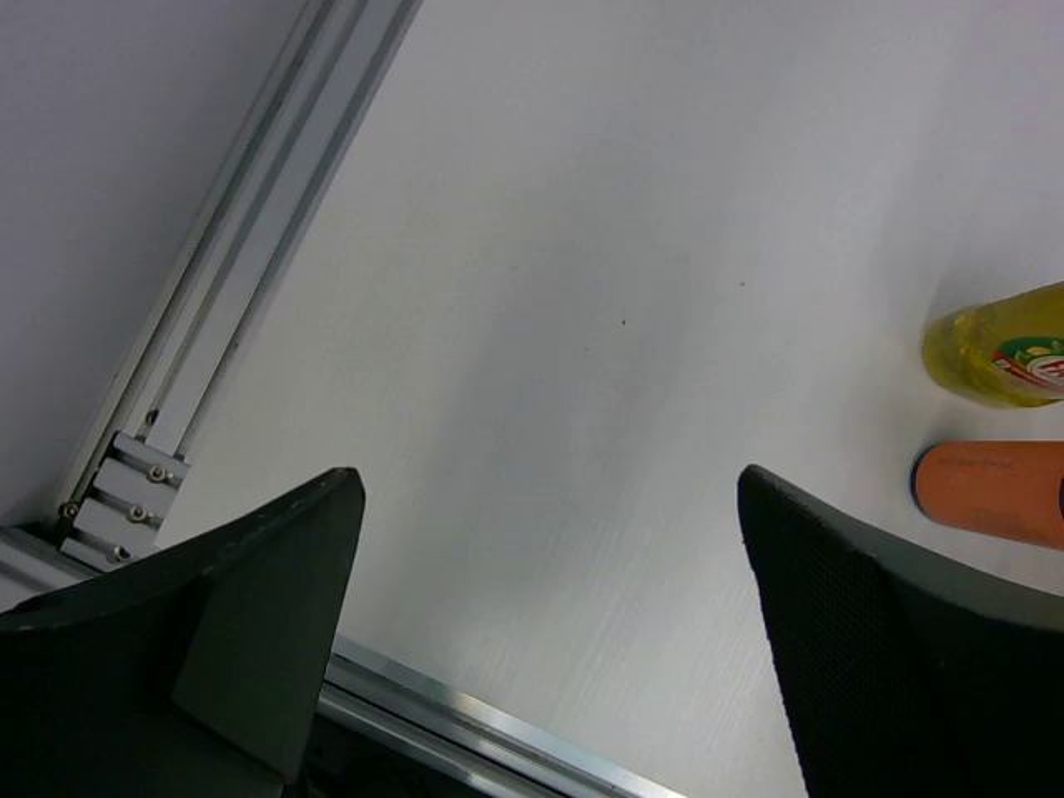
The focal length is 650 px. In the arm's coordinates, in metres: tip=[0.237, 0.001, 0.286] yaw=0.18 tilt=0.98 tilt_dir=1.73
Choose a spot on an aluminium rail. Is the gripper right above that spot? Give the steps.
Aluminium rail: at (251, 266)
Going straight down, the gripper lands at: (535, 476)
Gap right in the picture ≈ -0.198 m
Gap up in the picture ≈ 0.145 m
Picture right, in the arm's axes = (cos(yaw), sin(yaw)) = (cos(0.18), sin(0.18)) = (0.984, 0.179)
Picture up, in the arm's axes = (-sin(yaw), cos(yaw)) = (-0.179, 0.984)
Move = gap right · picture right + gap up · picture up = -0.198 · (0.984, 0.179) + 0.145 · (-0.179, 0.984) = (-0.221, 0.107) m
New position = tip + move = (0.237, 0.001) + (-0.221, 0.107) = (0.016, 0.108) m
Distance to move = √((-0.221)² + 0.107²) = 0.246 m
Lined up (within 0.02 m)? 0.246 ≥ 0.02, so no
